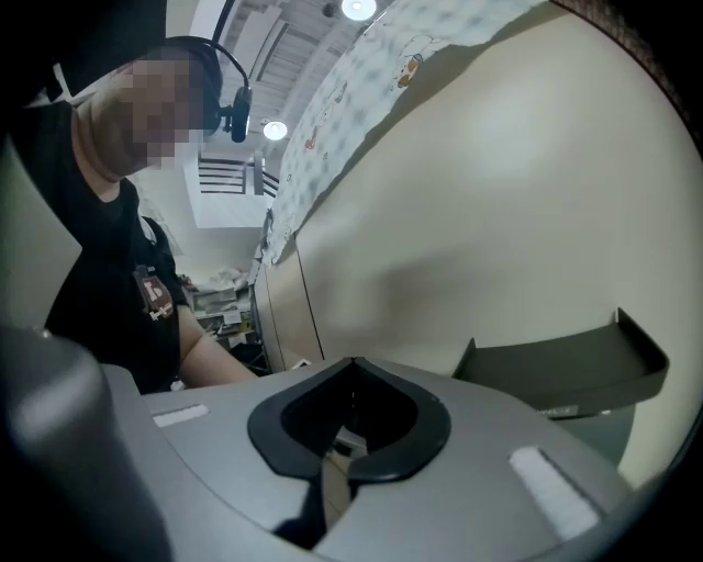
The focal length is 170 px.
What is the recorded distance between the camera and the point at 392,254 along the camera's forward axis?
25.9 cm

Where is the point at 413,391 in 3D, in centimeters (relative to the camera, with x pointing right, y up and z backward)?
(2.8, -5.2, -6.5)

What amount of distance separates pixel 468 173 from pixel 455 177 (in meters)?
0.017

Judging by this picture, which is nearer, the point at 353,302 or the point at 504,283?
the point at 504,283

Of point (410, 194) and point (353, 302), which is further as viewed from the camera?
point (353, 302)

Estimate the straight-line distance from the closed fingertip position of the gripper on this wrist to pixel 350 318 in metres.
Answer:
0.271

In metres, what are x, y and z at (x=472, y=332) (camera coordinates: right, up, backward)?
(0.148, -0.066, -0.173)

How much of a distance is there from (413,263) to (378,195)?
13.3 cm

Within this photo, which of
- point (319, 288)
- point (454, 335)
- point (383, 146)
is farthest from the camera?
point (319, 288)

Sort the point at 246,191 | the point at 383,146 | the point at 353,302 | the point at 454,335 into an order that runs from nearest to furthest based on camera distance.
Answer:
the point at 454,335 → the point at 383,146 → the point at 353,302 → the point at 246,191

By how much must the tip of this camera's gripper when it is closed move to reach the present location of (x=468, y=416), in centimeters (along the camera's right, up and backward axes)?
(4.9, 0.3, 6.5)

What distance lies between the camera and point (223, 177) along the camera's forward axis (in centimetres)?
208.9

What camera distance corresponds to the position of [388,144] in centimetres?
23.0

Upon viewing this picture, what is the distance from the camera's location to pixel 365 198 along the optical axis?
290 mm

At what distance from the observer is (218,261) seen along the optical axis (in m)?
2.524

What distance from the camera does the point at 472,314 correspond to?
0.174 meters

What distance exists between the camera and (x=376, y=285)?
0.297 meters

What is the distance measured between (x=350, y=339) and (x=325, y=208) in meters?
0.336

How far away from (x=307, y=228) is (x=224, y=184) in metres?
2.867

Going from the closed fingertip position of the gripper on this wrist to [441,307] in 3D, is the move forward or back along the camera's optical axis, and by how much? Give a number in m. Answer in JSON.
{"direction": "forward", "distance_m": 0.100}

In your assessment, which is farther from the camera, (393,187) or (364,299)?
(364,299)

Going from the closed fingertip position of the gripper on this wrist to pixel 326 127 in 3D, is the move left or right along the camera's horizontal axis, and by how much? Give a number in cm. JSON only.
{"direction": "left", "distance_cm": 6.2}

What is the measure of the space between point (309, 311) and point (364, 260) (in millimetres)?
352

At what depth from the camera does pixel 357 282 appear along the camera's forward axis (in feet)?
1.110

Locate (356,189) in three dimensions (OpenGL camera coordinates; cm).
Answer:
(0.7, 17.7, -30.6)

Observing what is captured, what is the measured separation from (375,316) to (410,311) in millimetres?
81

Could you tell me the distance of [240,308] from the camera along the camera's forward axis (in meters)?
2.635
